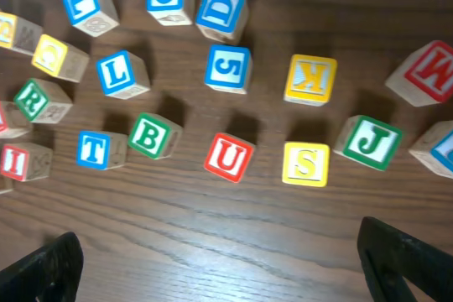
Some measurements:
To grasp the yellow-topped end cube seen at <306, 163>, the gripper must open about 30 millimeters.
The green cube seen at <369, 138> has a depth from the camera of 183 millimeters.
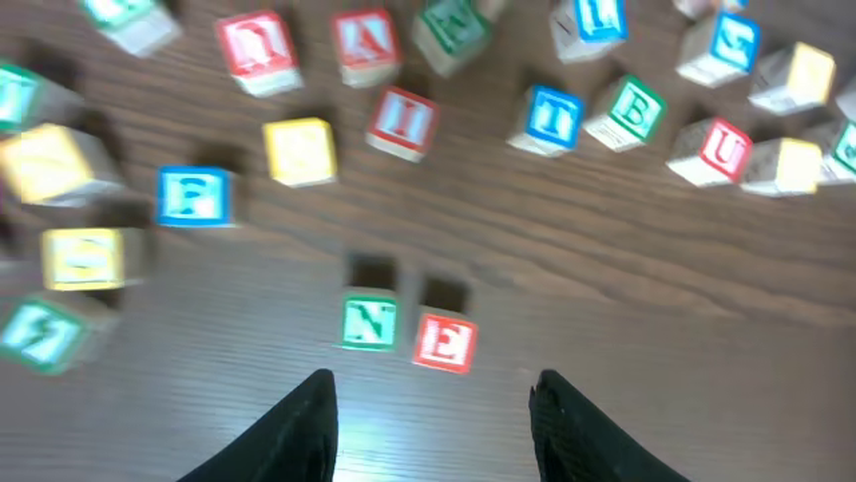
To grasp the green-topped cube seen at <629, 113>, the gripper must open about 39 millimeters.
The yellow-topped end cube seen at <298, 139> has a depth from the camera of 228 millimeters.
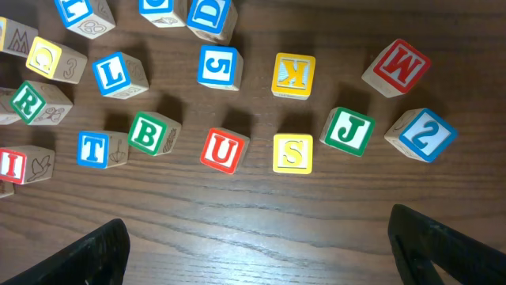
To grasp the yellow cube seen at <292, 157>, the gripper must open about 29 millimeters.
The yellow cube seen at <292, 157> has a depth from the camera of 198 millimeters.
